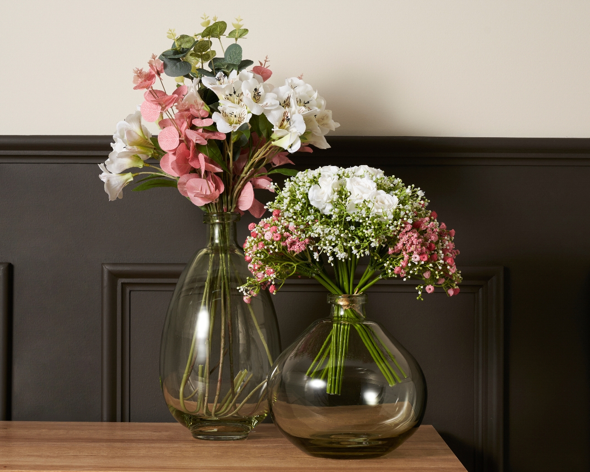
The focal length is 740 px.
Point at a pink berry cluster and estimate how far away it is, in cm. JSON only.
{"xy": [274, 254], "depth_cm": 97.2}
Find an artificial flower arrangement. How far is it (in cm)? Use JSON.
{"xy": [215, 125], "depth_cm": 103.4}
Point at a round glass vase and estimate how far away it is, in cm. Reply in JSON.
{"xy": [218, 341], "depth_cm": 102.1}
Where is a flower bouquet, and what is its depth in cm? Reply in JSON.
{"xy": [217, 181], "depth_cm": 103.6}
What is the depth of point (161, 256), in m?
1.216
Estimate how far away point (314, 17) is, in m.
1.222
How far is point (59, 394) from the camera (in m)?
1.213
